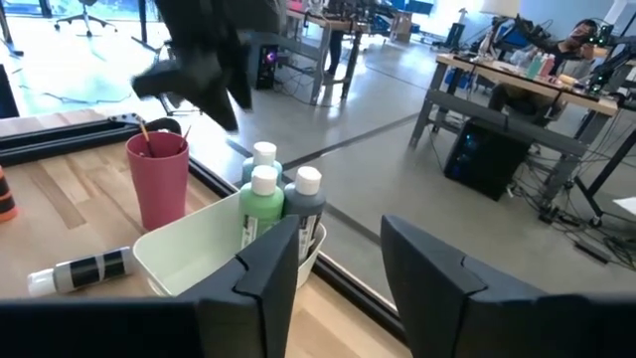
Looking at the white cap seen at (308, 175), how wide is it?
Approx. 26 mm

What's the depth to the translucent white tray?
Approx. 402 mm

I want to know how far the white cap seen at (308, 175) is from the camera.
Approx. 361 mm

